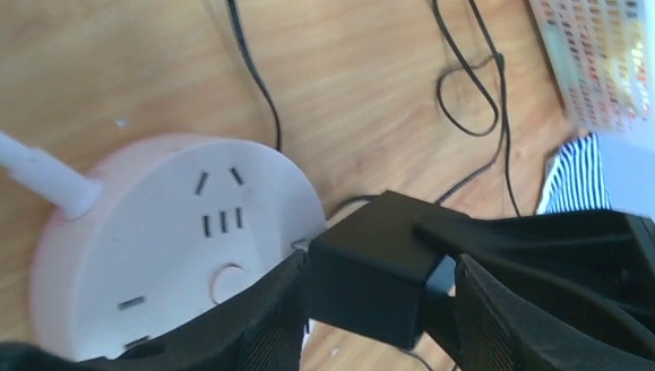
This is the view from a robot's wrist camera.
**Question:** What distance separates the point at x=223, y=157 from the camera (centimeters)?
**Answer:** 16.2 centimeters

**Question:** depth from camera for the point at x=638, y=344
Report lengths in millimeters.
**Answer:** 104 millimeters

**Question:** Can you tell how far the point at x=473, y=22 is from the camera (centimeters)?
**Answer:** 33.7 centimeters

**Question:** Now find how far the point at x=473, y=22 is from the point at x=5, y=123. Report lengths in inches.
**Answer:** 11.4 inches

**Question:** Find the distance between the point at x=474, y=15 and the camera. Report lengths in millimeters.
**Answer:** 335 millimeters

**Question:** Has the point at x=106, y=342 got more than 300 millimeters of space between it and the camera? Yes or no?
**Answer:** no

